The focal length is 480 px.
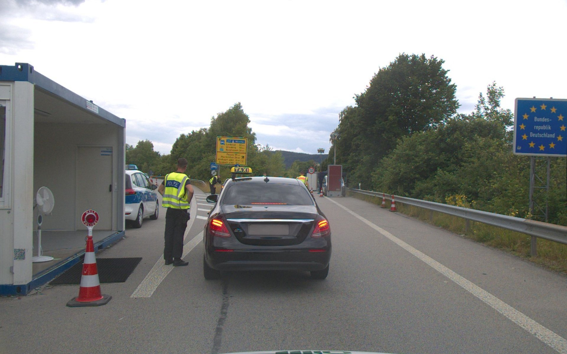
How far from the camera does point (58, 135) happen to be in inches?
459

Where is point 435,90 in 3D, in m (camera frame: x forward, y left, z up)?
(42.33, -13.08, 7.13)

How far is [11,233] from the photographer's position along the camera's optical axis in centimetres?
595

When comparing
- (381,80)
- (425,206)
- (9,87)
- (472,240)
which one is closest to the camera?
(9,87)

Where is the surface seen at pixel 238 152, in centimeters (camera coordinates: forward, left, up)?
(5181, 537, 226)

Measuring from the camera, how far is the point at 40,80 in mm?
6239

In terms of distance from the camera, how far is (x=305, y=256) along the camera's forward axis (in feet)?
19.8

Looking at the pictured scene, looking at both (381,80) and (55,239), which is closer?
(55,239)

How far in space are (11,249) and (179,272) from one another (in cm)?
240

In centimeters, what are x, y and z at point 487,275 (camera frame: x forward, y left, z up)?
(763, -319, -155)

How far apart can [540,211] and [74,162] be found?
494 inches

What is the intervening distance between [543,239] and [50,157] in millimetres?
11619

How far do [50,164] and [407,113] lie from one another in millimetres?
33206

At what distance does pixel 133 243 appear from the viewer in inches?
424

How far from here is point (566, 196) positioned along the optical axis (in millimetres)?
12619

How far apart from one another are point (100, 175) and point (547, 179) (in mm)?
13362

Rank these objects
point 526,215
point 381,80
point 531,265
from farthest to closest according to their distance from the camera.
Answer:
1. point 381,80
2. point 526,215
3. point 531,265

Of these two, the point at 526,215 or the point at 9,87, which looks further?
the point at 526,215

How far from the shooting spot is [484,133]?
24150mm

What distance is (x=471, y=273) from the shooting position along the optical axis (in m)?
7.75

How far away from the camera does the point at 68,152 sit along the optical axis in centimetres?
1167

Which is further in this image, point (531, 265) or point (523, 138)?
point (523, 138)

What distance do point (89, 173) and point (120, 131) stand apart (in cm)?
128
